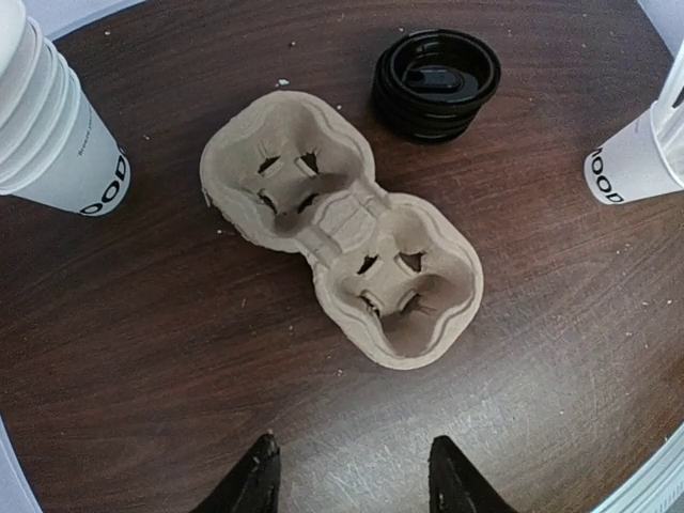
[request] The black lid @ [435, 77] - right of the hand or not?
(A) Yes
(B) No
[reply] A
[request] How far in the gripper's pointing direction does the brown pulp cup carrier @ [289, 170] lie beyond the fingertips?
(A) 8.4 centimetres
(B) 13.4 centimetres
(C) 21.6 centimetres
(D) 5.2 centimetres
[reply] C
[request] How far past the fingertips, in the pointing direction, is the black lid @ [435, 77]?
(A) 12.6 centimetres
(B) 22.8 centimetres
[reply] B
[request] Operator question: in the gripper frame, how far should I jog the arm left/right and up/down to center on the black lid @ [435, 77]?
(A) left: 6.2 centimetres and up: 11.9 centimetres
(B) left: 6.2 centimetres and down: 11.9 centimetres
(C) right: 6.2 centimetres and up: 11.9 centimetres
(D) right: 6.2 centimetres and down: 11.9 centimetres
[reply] C
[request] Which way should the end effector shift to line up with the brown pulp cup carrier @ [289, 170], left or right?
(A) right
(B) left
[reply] B
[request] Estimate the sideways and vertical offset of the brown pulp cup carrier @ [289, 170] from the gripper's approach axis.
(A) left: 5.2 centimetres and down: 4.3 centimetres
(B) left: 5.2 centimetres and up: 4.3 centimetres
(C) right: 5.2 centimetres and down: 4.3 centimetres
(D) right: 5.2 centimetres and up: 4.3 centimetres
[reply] B
